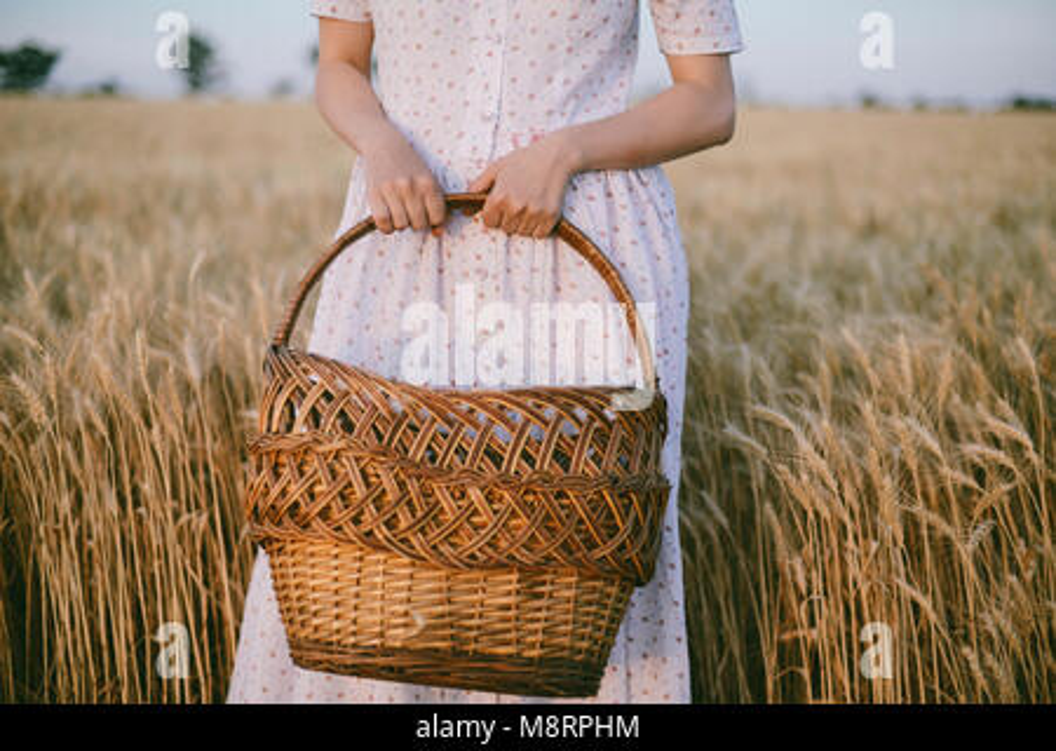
From the lens, the basket handle @ (x=470, y=207) is about 1.4 m away.
The distance between the lens and the wicker basket @ (x=454, y=512) is 1.2 m.
From where the picture was taken, point (x=425, y=578) is about 1.3 m away.
Point (x=362, y=318) appears at a camera distance of 1.6 m.
